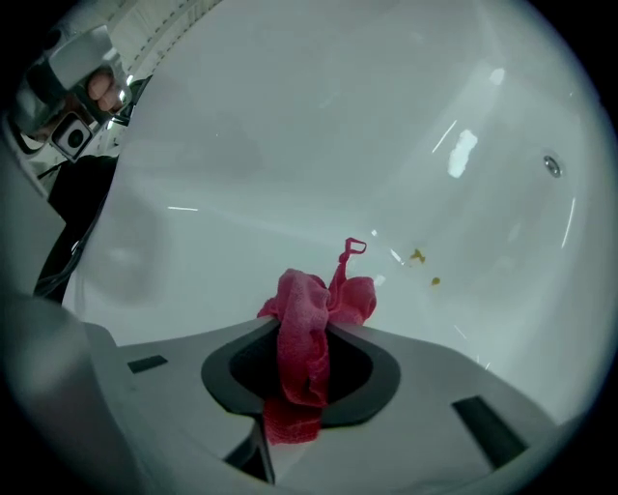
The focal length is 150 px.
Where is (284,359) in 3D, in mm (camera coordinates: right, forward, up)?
(-15, 79, -75)

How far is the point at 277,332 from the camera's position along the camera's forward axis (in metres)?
0.088

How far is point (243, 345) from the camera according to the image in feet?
0.198

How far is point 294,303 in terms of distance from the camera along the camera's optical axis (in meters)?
0.095

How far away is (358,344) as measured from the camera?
0.068m

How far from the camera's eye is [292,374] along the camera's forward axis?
0.078m

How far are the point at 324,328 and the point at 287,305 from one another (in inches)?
1.20

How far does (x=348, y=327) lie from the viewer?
8.9 centimetres

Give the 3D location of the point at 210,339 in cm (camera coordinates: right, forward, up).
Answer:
(-5.0, 5.9, -5.0)

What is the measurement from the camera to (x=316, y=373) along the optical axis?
75 mm

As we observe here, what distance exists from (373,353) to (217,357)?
0.238 ft

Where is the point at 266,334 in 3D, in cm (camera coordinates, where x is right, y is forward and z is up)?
(-2.5, 7.6, -5.3)

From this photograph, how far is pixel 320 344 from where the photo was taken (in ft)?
0.277

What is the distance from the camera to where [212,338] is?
0.060 meters
